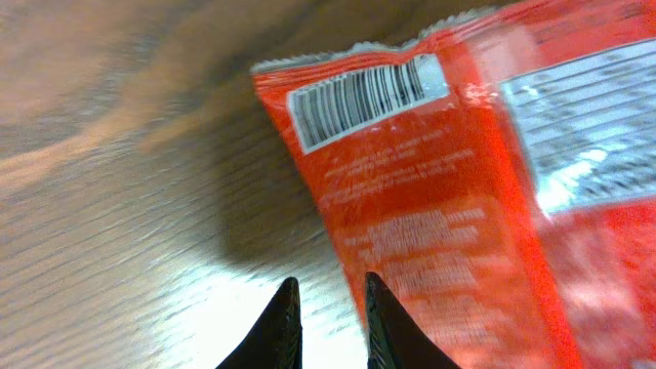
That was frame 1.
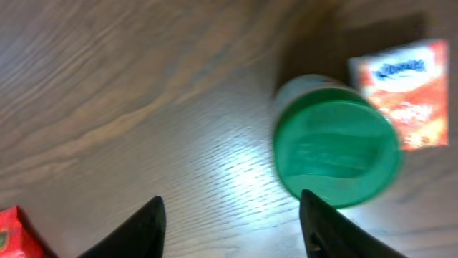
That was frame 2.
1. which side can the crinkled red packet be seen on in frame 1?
right
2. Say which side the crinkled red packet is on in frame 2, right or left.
right
